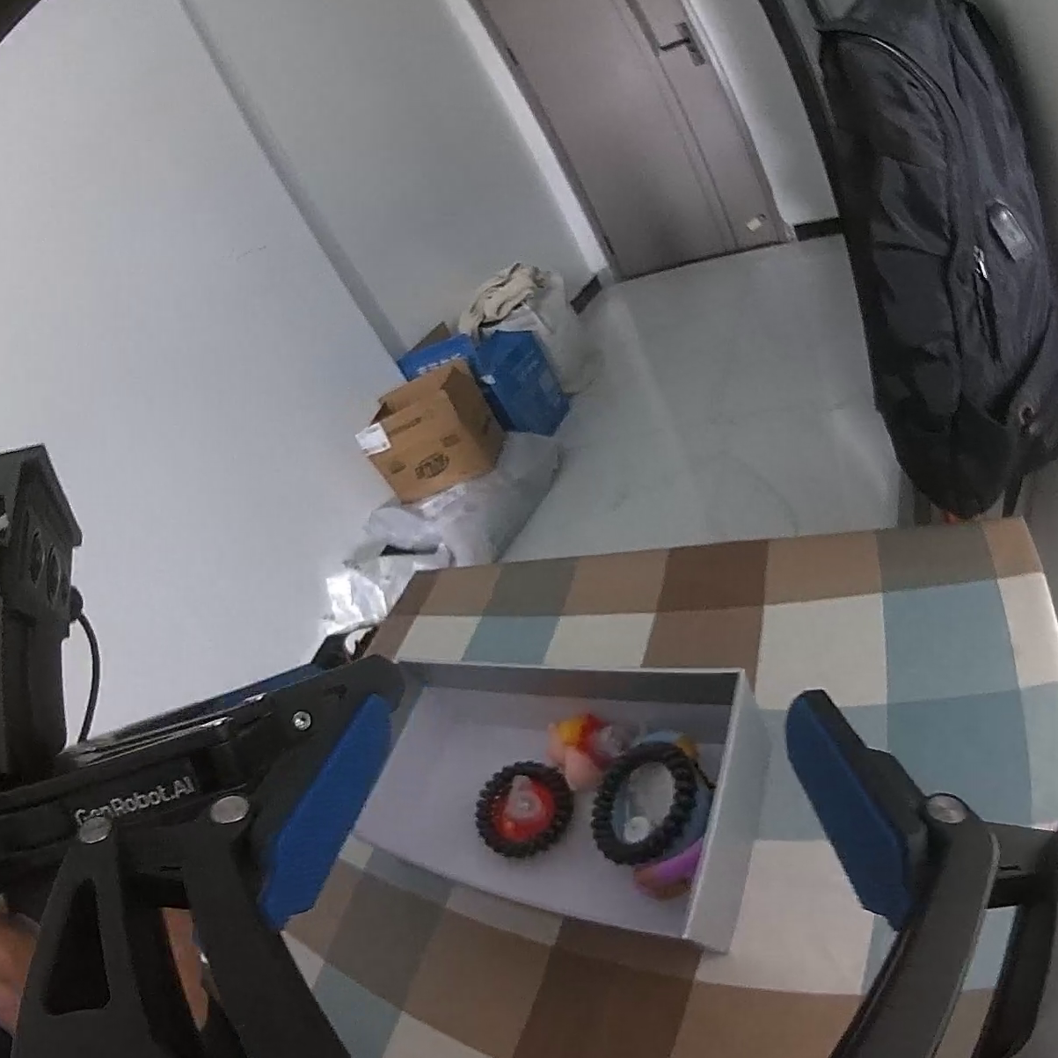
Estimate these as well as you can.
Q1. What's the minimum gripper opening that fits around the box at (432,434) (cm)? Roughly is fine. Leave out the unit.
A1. 29

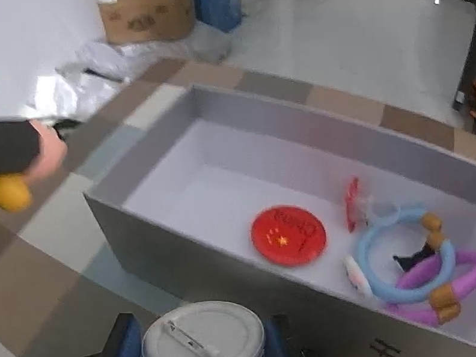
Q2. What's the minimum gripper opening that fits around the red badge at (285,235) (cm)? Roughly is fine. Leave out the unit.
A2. 4

